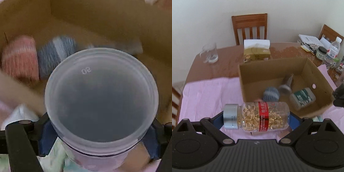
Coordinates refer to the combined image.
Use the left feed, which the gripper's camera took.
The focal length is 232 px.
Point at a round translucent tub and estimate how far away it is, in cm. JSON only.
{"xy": [101, 95], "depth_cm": 11.5}
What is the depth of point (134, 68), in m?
0.117
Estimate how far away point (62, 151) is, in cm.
23.1
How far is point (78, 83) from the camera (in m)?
0.114
